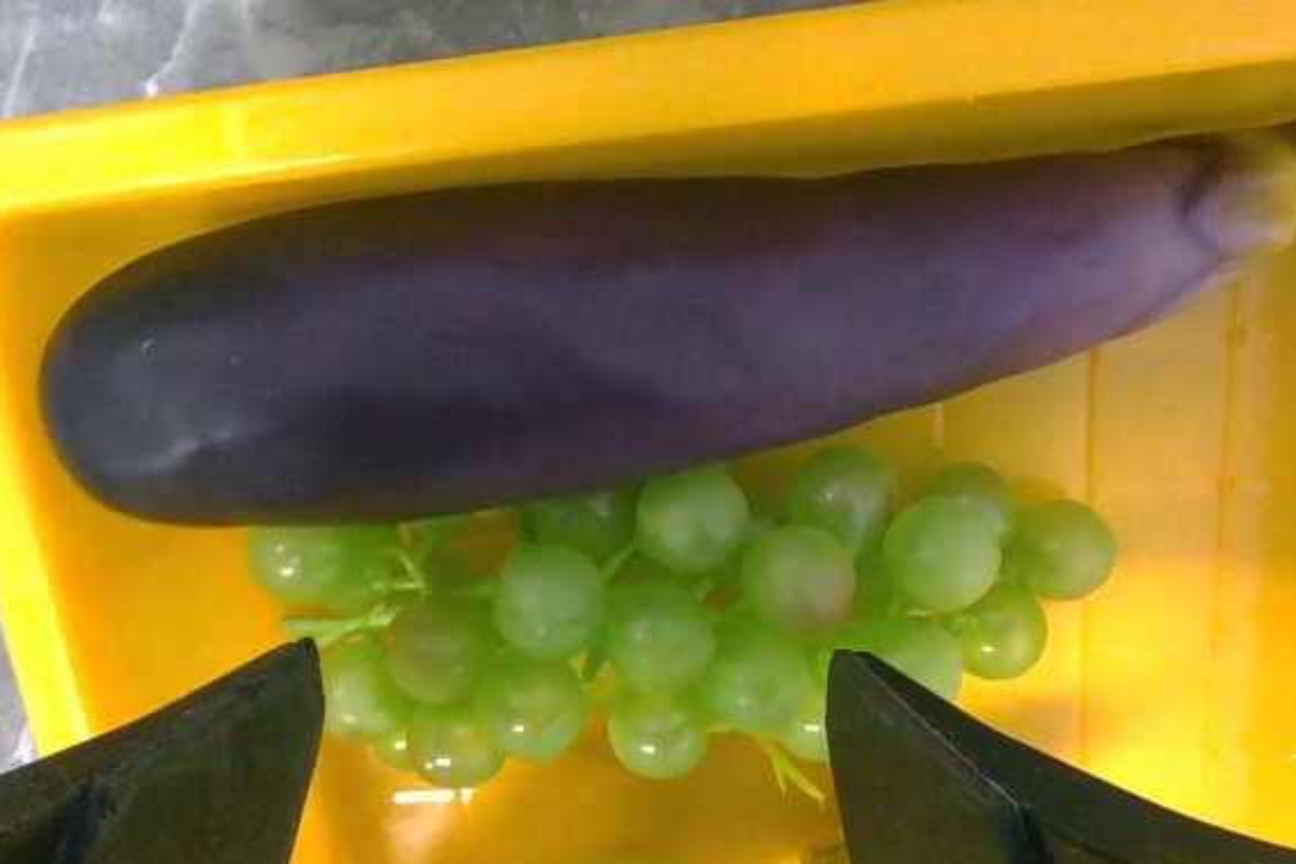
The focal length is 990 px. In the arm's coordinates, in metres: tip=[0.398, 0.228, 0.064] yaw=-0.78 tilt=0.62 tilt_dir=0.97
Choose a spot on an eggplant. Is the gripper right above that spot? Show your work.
Eggplant: pixel (472, 348)
Going straight down, the gripper lands at: (587, 643)
Error right in the picture ~ -0.012 m
Error up in the picture ~ 0.047 m
Picture right, in the arm's axes = (cos(yaw), sin(yaw)) = (cos(-0.78), sin(-0.78)) = (0.711, -0.703)
Picture up, in the arm's axes = (-sin(yaw), cos(yaw)) = (0.703, 0.711)
Move = error right * picture right + error up * picture up = -0.012 * (0.711, -0.703) + 0.047 * (0.703, 0.711) = (0.025, 0.042) m
New position = tip + move = (0.398, 0.228) + (0.025, 0.042) = (0.423, 0.270) m
Distance to move = sqrt(0.025**2 + 0.042**2) = 0.049 m
Lined up (within 0.02 m)? 0.049 >= 0.02, so no
